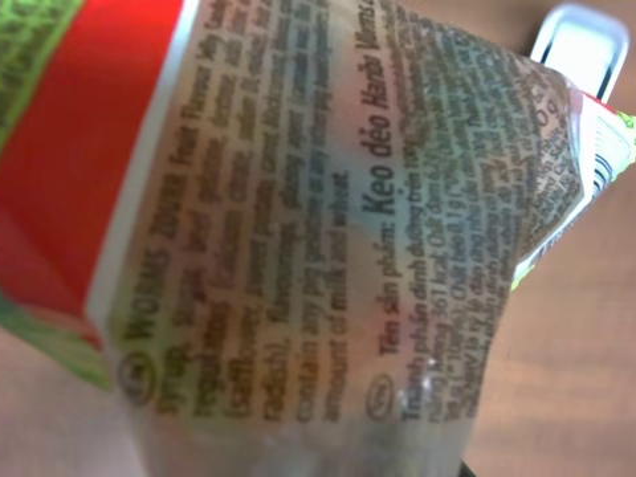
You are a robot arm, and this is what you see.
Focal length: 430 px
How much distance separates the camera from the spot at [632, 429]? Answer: 0.459 m
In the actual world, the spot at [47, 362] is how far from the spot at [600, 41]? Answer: 0.561 m
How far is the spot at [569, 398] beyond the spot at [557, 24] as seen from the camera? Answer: 0.090 m
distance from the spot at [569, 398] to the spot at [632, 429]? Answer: 0.092 m
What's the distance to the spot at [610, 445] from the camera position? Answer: 0.454 m
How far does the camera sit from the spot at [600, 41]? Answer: 0.365 m
